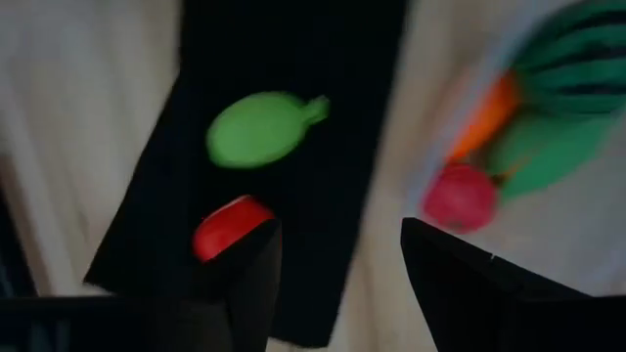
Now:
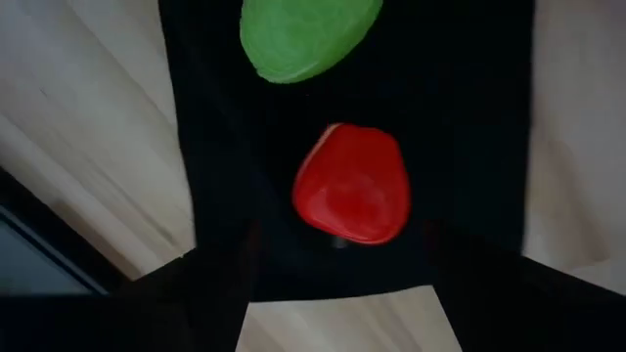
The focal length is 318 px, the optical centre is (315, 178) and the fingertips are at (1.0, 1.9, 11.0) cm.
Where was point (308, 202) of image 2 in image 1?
[203, 237]
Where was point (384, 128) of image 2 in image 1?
[272, 206]
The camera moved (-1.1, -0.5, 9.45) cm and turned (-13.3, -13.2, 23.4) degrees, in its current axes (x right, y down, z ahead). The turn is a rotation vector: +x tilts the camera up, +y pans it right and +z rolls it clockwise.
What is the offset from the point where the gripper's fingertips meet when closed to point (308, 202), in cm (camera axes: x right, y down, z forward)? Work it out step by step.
In image 1: (203, 237)
Lens distortion: small, but the parallax is too slight for a reliable depth
Estimated depth ≈ 14.5 cm
Right of the camera = (x - centre x) * depth / focal length = (308 - 315) * 14.5 / 318 = -0.3 cm
Down from the camera = (y - centre y) * depth / focal length = (202 - 178) * 14.5 / 318 = 1.1 cm
Offset = (right, down, depth) - fingertips = (-0.3, 1.1, 14.5) - (1.0, 1.9, 11.0) = (-1.3, -0.8, 3.5) cm
Would the fingertips close on that exact spot? no
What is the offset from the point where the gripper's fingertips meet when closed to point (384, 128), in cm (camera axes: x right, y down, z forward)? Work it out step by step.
In image 1: (272, 206)
Lens distortion: small
With the camera's turn undone = (272, 206) rotated by (13.3, 13.2, -23.4) degrees = (344, 133)
Parallax in x = 344 - 384 = -40 px
Pixels from centre = 344 - 315 = 29 px
Depth = (focal length * move right - pixels from centre * move ahead) / parallax = (318 * (-1.1) - 29 * 9.45) / (-40) = (-349.8 - 274.05) / (-40) = -623.85 / (-40) = 15.6 cm
Right of the camera = (x - centre x) * depth / focal length = (384 - 315) * 15.6 / 318 = 3.4 cm
Down from the camera = (y - centre y) * depth / focal length = (128 - 178) * 15.6 / 318 = -2.5 cm
Offset = (right, down, depth) - fingertips = (3.4, -2.5, 15.6) - (1.0, 1.9, 11.0) = (2.4, -4.4, 4.6) cm
Would the fingertips close on that exact spot? no
